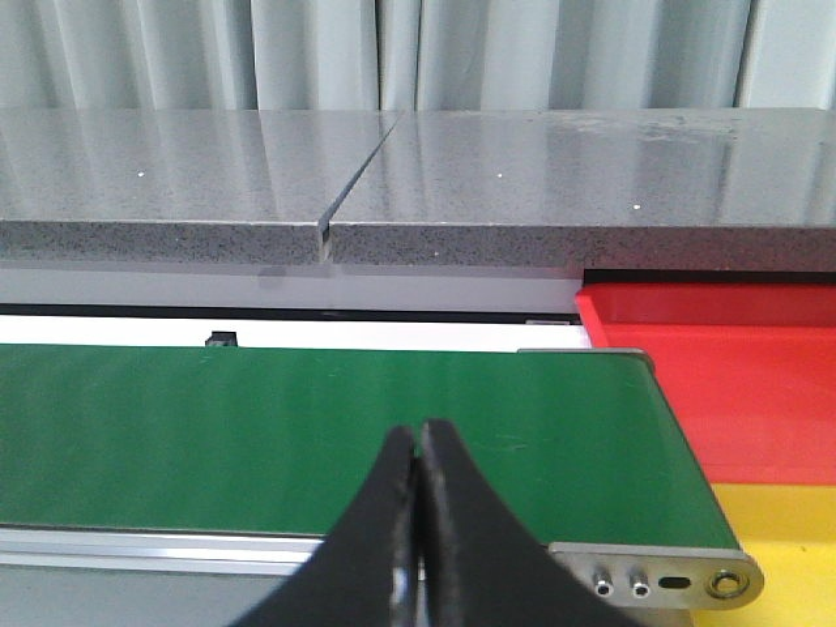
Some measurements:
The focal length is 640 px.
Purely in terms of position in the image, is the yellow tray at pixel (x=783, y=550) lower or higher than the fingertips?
lower
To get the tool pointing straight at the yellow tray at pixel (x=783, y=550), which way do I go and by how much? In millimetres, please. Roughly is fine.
188 mm to the right, 170 mm down
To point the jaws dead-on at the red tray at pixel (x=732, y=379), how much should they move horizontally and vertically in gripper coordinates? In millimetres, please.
234 mm to the right, 157 mm down
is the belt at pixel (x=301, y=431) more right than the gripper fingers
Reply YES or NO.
NO
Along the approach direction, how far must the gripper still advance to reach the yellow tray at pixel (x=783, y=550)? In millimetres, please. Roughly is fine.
around 174 mm
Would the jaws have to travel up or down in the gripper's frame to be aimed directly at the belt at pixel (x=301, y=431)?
down
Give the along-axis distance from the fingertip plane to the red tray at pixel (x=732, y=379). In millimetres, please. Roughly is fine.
around 339 mm
